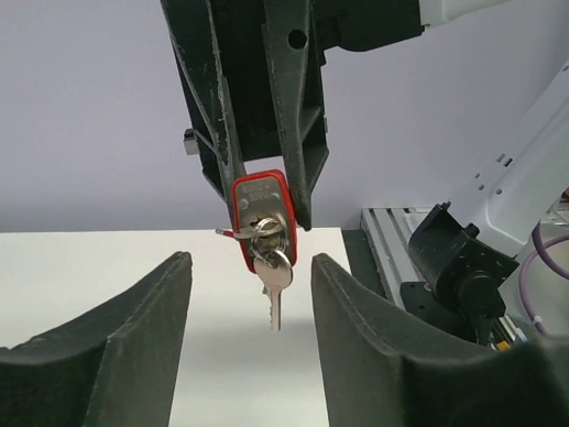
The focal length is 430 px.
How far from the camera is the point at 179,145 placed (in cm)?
69.2

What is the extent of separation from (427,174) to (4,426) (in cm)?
74.0

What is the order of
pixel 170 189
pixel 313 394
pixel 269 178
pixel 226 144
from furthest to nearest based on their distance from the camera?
pixel 170 189 > pixel 313 394 > pixel 226 144 > pixel 269 178

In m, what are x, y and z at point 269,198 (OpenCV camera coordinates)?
(-0.005, -0.005, 0.137)

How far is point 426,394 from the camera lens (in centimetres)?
5.1

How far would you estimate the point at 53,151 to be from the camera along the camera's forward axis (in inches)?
27.17

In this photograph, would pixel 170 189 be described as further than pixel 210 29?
Yes

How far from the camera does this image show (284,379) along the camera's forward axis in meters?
0.433

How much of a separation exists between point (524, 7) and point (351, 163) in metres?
0.324

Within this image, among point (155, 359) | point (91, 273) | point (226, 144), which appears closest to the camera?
point (155, 359)

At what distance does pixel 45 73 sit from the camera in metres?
0.630

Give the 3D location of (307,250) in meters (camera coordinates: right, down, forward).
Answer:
(0.033, 0.054, 0.639)

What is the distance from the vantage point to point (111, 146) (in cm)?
69.0

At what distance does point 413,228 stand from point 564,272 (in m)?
0.274

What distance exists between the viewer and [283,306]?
0.530m

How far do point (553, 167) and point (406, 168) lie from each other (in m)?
0.369

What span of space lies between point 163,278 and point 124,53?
0.604 metres

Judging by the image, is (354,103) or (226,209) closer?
(354,103)

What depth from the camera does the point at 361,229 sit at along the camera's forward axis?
0.735m

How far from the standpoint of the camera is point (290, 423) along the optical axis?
0.390 m

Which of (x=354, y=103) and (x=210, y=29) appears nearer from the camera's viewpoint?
(x=210, y=29)

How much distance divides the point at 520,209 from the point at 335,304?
32.3 centimetres

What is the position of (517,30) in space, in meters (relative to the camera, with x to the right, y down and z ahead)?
(0.335, -0.264, 0.623)
